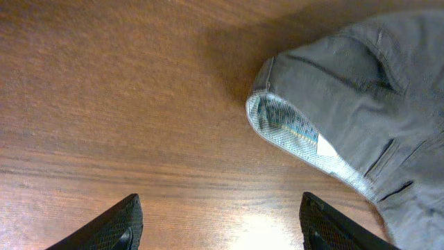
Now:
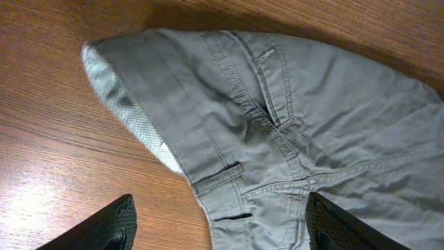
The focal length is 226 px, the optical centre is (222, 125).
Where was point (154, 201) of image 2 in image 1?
hidden
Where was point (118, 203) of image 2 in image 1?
on the gripper
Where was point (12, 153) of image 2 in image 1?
out of view
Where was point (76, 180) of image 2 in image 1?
out of view
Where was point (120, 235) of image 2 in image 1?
on the gripper
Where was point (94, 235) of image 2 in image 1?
on the gripper
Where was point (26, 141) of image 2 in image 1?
out of view
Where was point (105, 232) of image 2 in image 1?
on the gripper
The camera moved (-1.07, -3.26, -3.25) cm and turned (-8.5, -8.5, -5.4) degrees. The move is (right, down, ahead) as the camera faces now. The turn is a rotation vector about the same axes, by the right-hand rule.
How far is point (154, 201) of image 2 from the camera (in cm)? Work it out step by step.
Same point in image 1: hidden, so can't triangulate
Depth by eye ≈ 25.7 cm
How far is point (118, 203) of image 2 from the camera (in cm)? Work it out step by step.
Same point in image 1: it moves with the camera, so can't triangulate
Depth by eye ≈ 8.2 cm
